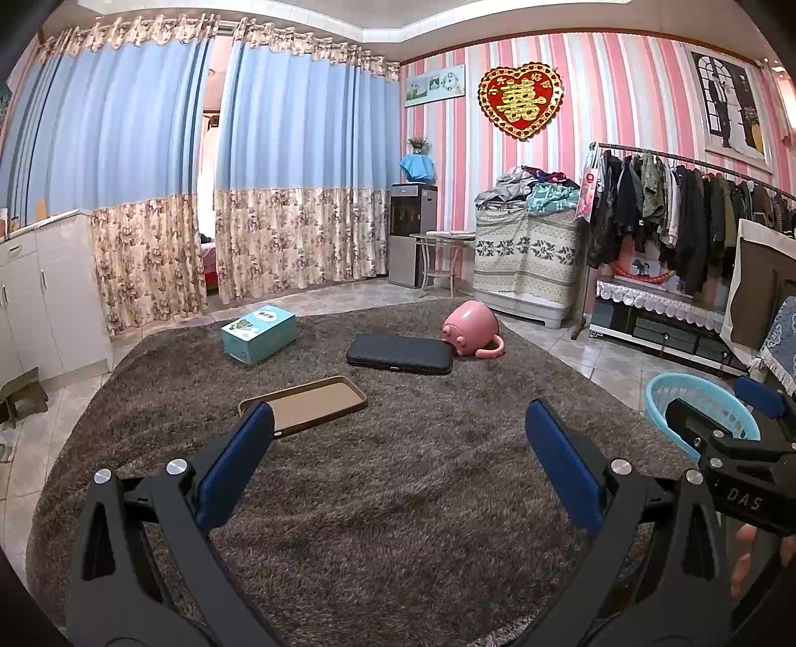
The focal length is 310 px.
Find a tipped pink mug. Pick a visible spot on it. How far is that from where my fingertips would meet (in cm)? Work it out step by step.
Where the fingertips would meet: at (397, 397), depth ≈ 13.1 cm
Tipped pink mug: at (470, 328), depth ≈ 46.1 cm
Forward = object depth - fingertip depth = 46.1 - 13.1 = 33.0 cm
Right of the fingertips ≈ 11.1 cm
Down from the fingertips ≈ -1.7 cm
Distance = sqrt(forward^2 + right^2 + down^2) = sqrt(33.0^2 + 11.1^2 + (-1.7)^2) = 34.9 cm
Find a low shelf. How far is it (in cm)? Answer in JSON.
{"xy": [656, 318], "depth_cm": 149.7}
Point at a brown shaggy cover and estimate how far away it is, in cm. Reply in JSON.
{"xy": [398, 497], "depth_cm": 21.7}
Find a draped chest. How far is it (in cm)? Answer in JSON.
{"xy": [522, 259], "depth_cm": 202.3}
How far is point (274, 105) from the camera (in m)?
2.00
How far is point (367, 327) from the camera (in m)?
0.55
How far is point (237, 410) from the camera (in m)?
0.32
